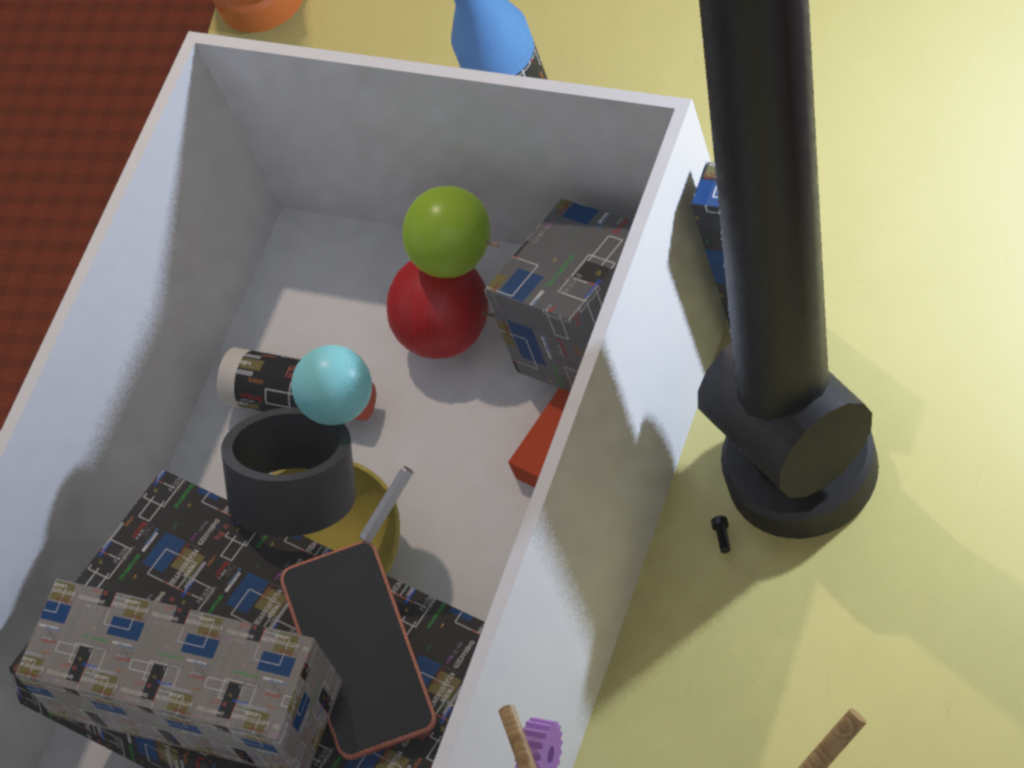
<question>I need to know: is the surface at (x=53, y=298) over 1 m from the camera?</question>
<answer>Yep</answer>
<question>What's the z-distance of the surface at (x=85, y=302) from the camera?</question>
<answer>~2.01 m</answer>
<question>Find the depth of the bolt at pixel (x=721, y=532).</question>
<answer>~2.02 m</answer>
